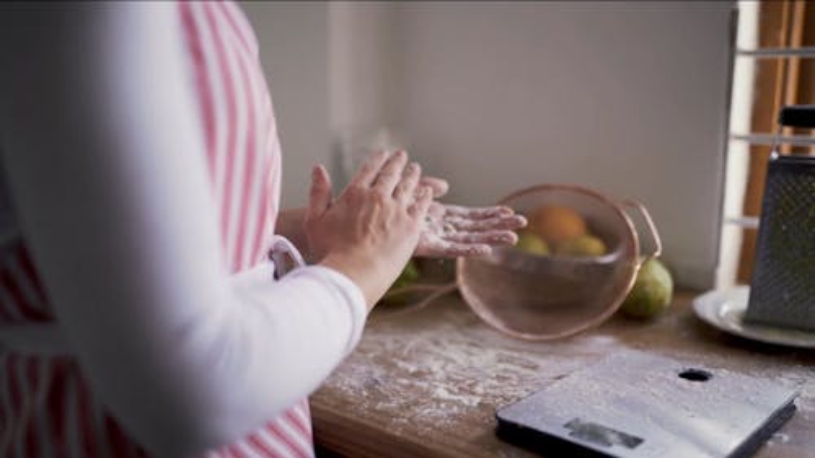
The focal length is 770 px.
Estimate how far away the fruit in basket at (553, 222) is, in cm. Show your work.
Endpoints: (527, 228), (587, 227)
Actual size ~ 8.3 cm
Size in pixels = sqrt((587 - 527)**2 + (228 - 227)**2) = 60 px
Distance = focal length * actual size / size in pixels = 770 * 8.3 / 60 = 106.5 cm
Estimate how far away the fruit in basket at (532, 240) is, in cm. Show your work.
Endpoints: (517, 242), (549, 251)
Actual size ~ 4.7 cm
Size in pixels = sqrt((549 - 517)**2 + (251 - 242)**2) = 33 px
Distance = focal length * actual size / size in pixels = 770 * 4.7 / 33 = 109.7 cm
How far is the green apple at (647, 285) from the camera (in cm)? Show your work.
Endpoints: (659, 259), (631, 318)
Actual size ~ 8.1 cm
Size in pixels = sqrt((659 - 631)**2 + (318 - 259)**2) = 65 px
Distance = focal length * actual size / size in pixels = 770 * 8.1 / 65 = 96.0 cm
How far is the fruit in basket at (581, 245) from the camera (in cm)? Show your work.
Endpoints: (557, 247), (606, 247)
Actual size ~ 6.6 cm
Size in pixels = 606 - 557 = 49 px
Distance = focal length * actual size / size in pixels = 770 * 6.6 / 49 = 103.7 cm
